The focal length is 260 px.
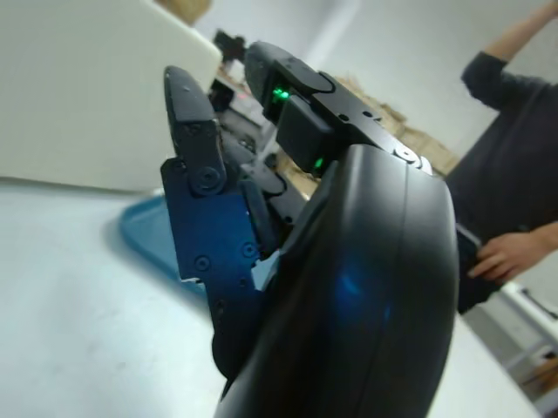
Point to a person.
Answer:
(506,200)

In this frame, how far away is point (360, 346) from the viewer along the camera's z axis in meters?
0.051

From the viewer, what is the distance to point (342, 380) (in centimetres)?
5.0
